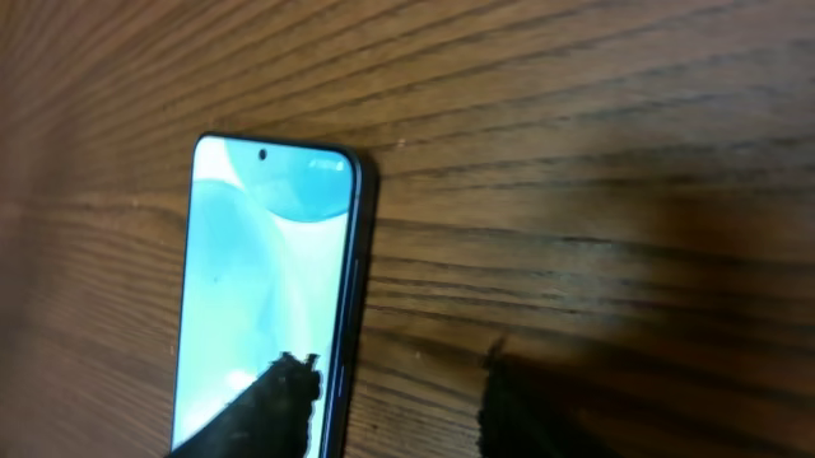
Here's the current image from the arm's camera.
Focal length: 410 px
Q1. distance left right from fingers to the phone at (282, 191)? (Unit: m) Tell me briefly.
A1. About 0.035 metres left.

Q2. If the hand keeps moving straight where it points, how far until the fingertips are level with the phone at (282, 191)? (Unit: m) Tell me briefly.
A2. That'd be 0.041 metres.

